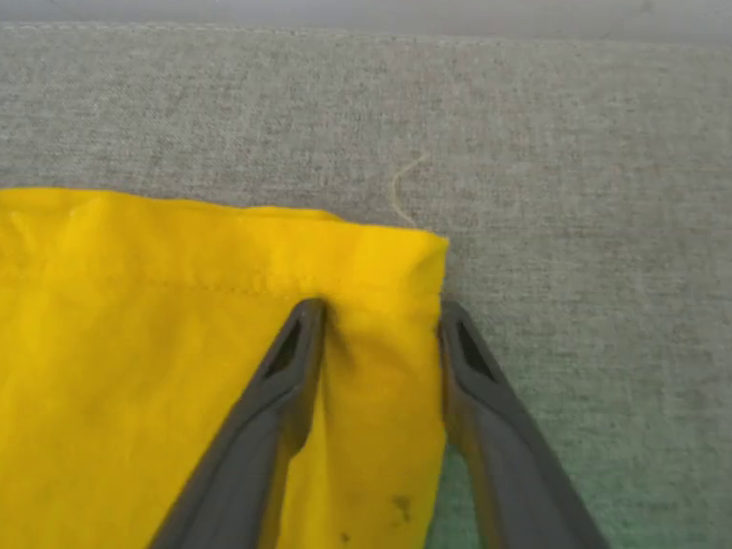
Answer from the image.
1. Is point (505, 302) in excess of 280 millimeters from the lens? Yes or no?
No
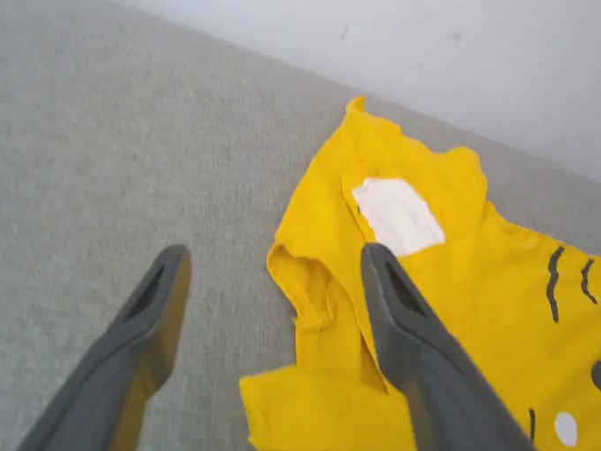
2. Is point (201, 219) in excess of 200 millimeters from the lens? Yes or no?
Yes
